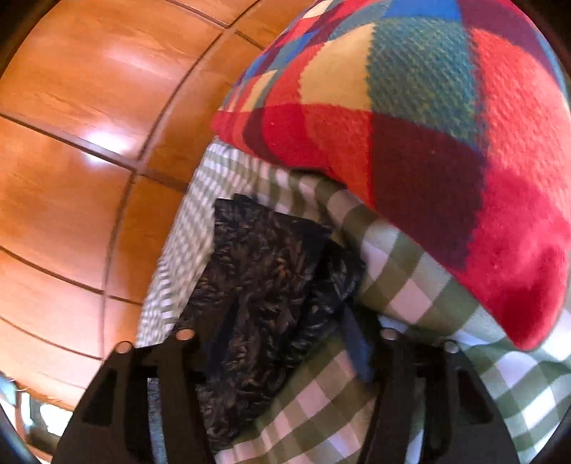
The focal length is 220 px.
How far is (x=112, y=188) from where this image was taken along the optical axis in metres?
0.385

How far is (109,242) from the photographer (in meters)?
0.432

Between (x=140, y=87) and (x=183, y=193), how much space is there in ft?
0.912

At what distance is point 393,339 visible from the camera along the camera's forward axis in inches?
2.66

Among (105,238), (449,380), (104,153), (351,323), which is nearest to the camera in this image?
(449,380)

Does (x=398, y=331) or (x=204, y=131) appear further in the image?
(x=204, y=131)

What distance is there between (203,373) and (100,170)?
1.704 ft

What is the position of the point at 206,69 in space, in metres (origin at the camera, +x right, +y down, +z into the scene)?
(-0.167, -0.368, 0.353)

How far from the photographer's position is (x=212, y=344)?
0.238ft

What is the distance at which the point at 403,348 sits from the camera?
6.2 centimetres

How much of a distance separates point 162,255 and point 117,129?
1.092ft

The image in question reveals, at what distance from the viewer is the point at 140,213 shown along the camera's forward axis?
44.8 centimetres

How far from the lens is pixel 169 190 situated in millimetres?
460

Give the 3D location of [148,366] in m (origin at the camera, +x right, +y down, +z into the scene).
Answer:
(-0.048, 0.046, 0.058)

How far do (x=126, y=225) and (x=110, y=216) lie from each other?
49 millimetres

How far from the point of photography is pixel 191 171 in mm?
464

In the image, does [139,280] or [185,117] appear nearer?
[185,117]

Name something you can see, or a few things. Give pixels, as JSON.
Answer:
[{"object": "pants", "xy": [264, 271]}, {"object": "sheet", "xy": [321, 393]}]
